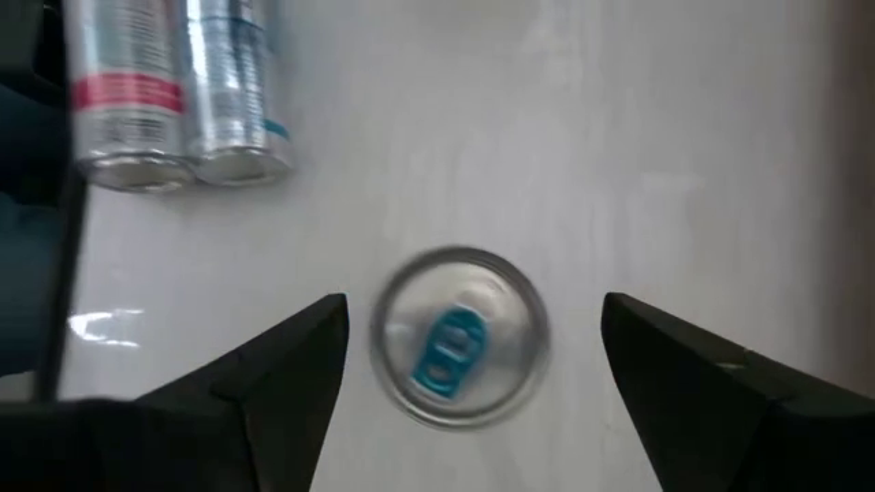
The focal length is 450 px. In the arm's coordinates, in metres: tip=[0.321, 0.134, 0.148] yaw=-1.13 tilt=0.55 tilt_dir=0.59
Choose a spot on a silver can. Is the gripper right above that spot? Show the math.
Silver can: pixel (460, 327)
Going straight down, the gripper lands at: (478, 323)
Offset right in the image ≈ -0.005 m
Offset up in the image ≈ -0.001 m
Image right, in the arm's axes = (cos(yaw), sin(yaw)) = (cos(-1.13), sin(-1.13)) = (0.427, -0.904)
Image up, in the arm's axes = (-sin(yaw), cos(yaw)) = (0.904, 0.427)
Move = offset right * image right + offset up * image up = -0.005 * (0.427, -0.904) + (-0.001) * (0.904, 0.427) = (-0.003, 0.004) m
Goal = tip + move = (0.321, 0.134) + (-0.003, 0.004) = (0.318, 0.138) m
Length of the move = sqrt((-0.003)^2 + 0.004^2) = 0.005 m
Lined up (within 0.02 m)? 0.005 < 0.02, so yes
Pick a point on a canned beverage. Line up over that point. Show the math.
Canned beverage: pixel (126, 89)
Going straight down, the gripper lands at: (478, 323)
Offset right in the image ≈ -0.176 m
Offset up in the image ≈ 0.117 m
Image right, in the arm's axes = (cos(yaw), sin(yaw)) = (cos(-1.13), sin(-1.13)) = (0.427, -0.904)
Image up, in the arm's axes = (-sin(yaw), cos(yaw)) = (0.904, 0.427)
Move = offset right * image right + offset up * image up = -0.176 * (0.427, -0.904) + 0.117 * (0.904, 0.427) = (0.031, 0.209) m
Goal = tip + move = (0.321, 0.134) + (0.031, 0.209) = (0.352, 0.343) m
Length of the move = sqrt(0.031^2 + 0.209^2) = 0.211 m
Lined up before moving (within 0.02 m)? 0.211 >= 0.02, so no
